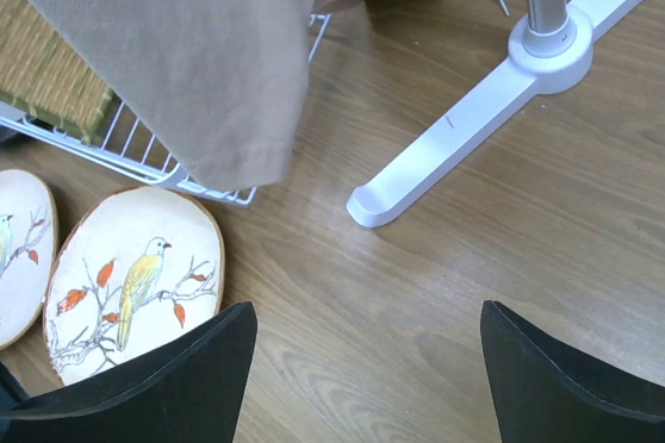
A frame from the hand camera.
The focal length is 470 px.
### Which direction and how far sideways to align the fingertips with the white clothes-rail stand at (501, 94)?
About 9.1 cm right.

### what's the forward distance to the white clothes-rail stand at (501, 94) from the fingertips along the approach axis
That'd be 22.0 cm.

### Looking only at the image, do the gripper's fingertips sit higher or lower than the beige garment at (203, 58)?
In the image, the gripper's fingertips appear lower than the beige garment at (203, 58).

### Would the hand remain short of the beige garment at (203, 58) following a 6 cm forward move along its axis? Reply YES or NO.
YES

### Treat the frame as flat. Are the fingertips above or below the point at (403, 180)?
The fingertips appear below the point at (403, 180) in the frame.

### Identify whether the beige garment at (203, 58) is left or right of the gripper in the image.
Left, judging by the image.

